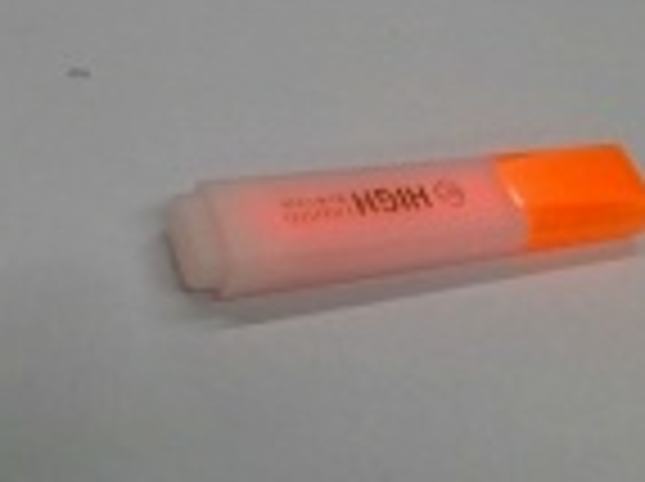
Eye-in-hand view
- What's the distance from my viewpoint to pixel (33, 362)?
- approx. 18.7 centimetres
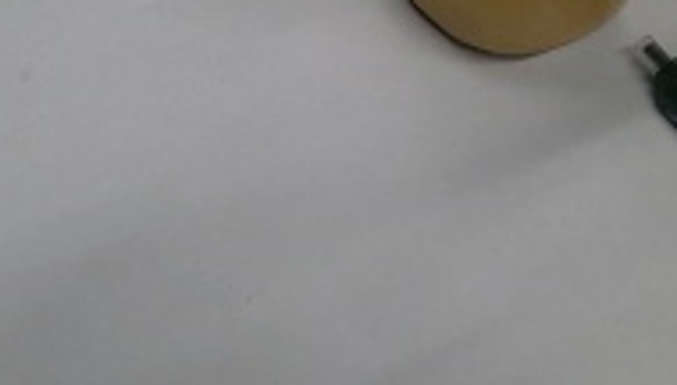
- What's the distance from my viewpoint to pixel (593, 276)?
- approx. 19.8 centimetres
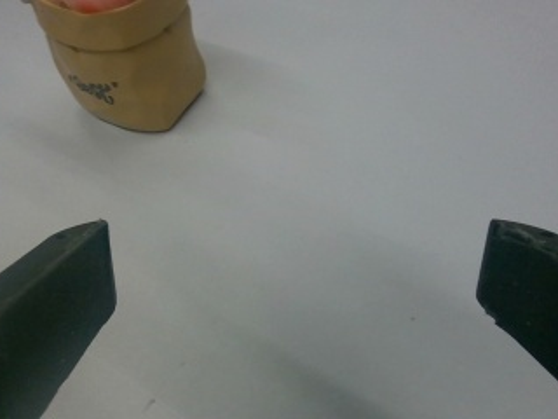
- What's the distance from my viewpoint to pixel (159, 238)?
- approx. 18.5 centimetres
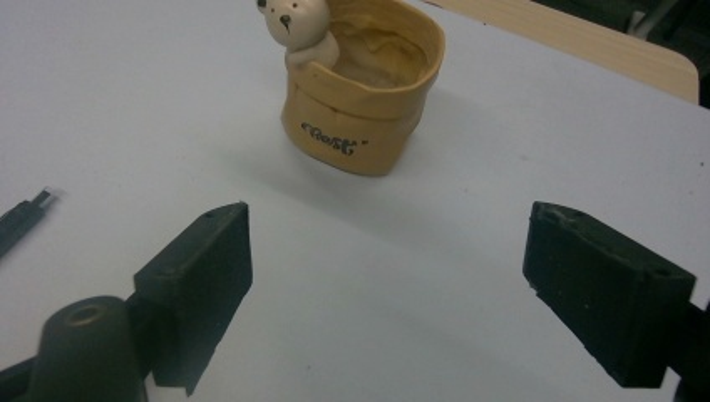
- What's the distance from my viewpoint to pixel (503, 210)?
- approx. 22.0 centimetres
